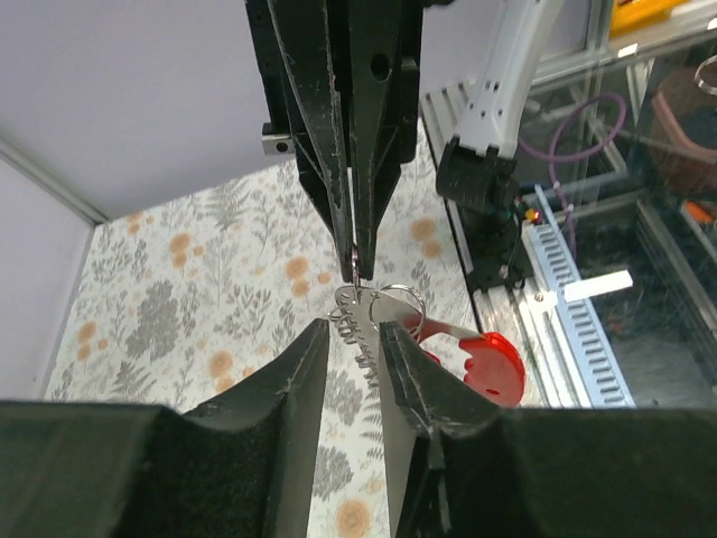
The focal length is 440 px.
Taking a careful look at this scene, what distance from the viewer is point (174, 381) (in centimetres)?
64.2

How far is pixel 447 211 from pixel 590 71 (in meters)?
0.348

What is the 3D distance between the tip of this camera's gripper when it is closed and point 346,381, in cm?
42.4

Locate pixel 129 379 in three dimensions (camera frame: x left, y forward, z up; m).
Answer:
(0.360, 0.670, -0.162)

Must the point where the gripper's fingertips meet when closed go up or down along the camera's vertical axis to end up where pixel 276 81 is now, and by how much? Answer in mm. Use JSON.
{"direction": "up", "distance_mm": 106}

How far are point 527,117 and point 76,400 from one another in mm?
849

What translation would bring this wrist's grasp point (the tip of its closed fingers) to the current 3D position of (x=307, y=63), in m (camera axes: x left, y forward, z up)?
(0.016, 0.011, 0.097)

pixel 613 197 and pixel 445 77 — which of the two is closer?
pixel 613 197

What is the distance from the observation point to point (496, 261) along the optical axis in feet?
1.857

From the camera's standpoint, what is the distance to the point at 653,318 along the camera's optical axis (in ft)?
1.569

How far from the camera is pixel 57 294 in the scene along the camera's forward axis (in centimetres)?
81.7

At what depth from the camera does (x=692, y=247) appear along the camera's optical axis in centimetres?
50.4

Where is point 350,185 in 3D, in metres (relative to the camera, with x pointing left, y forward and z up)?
(0.004, 0.173, 0.035)

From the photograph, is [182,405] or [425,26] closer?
[182,405]

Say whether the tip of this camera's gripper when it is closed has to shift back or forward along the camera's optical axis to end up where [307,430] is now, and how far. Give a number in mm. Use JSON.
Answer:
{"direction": "back", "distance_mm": 53}

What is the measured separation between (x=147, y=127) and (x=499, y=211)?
0.636 meters

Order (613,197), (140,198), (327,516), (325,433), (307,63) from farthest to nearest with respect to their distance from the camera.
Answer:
(140,198), (613,197), (325,433), (327,516), (307,63)

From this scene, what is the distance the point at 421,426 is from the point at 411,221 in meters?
0.602

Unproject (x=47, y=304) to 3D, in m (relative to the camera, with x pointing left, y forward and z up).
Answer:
(0.577, 0.791, -0.054)

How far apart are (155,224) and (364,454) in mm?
615

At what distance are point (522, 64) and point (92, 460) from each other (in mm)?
505

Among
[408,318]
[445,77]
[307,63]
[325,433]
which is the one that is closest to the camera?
[307,63]

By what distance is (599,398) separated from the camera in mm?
456

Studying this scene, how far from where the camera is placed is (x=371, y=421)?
520 mm

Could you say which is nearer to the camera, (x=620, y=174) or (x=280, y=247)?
(x=620, y=174)

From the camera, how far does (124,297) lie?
768mm

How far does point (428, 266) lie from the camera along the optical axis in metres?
0.604
